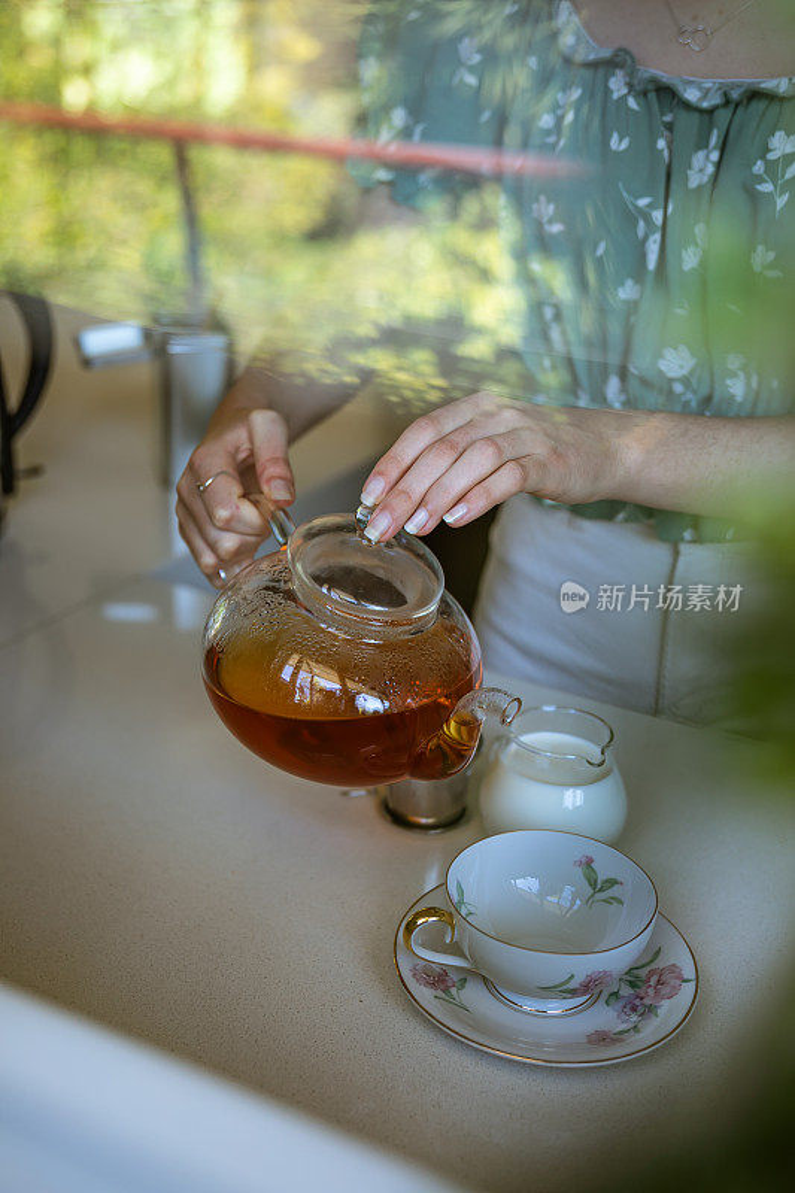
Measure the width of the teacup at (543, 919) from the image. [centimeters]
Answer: 9.2 centimeters
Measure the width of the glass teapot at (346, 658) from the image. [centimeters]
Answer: 14.7 centimeters
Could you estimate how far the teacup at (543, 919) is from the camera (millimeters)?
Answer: 858 millimeters
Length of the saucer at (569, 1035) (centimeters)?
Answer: 13.7 centimeters
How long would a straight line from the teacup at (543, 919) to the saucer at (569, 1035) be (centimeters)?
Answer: 7.1 centimeters
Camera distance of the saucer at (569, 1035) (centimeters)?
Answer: 80.4 centimeters
